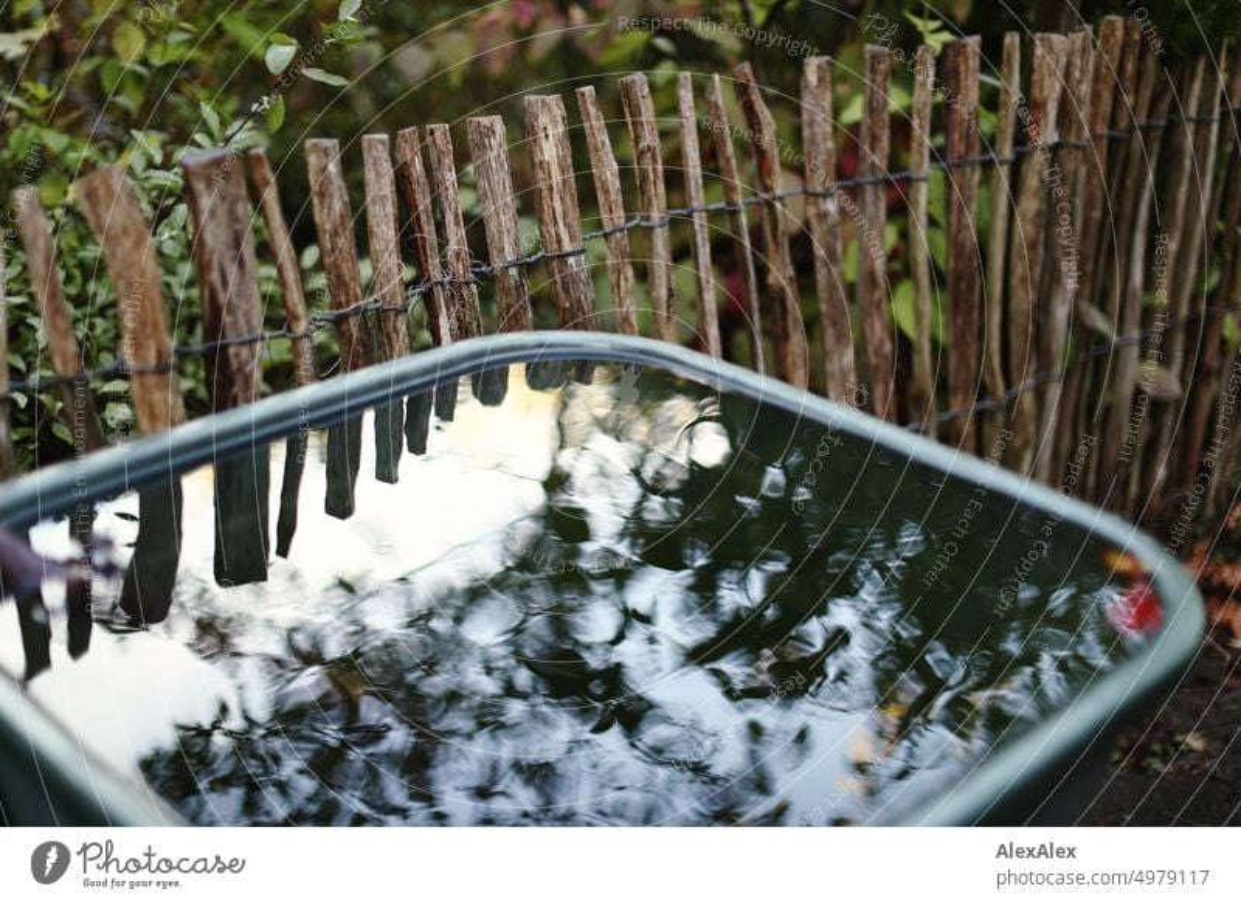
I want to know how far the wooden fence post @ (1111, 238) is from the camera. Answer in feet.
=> about 9.8 ft
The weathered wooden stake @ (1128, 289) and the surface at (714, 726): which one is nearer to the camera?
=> the surface at (714, 726)
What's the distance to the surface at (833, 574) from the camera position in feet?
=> about 6.4 ft
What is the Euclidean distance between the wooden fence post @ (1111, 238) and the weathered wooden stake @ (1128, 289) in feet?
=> about 0.3 ft
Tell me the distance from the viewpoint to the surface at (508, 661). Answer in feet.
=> about 6.0 ft
